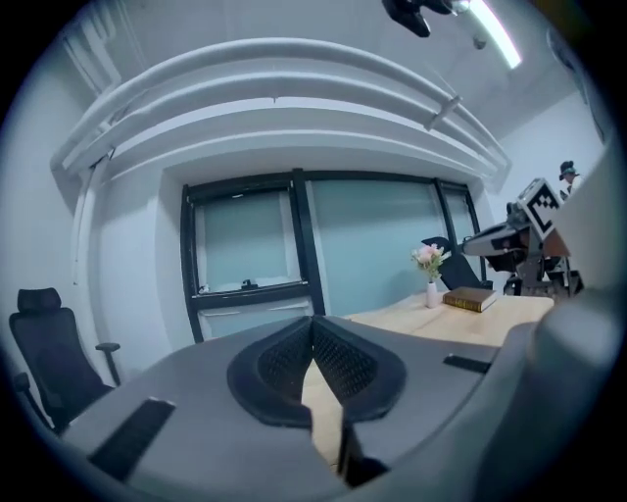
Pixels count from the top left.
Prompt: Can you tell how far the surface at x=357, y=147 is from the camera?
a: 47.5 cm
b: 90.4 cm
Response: b

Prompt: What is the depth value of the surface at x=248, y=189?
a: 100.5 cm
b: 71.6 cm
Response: a

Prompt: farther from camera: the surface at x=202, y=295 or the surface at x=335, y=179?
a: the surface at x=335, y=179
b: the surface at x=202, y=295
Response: a

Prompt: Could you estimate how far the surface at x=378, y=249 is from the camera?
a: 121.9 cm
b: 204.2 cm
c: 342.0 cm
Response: a

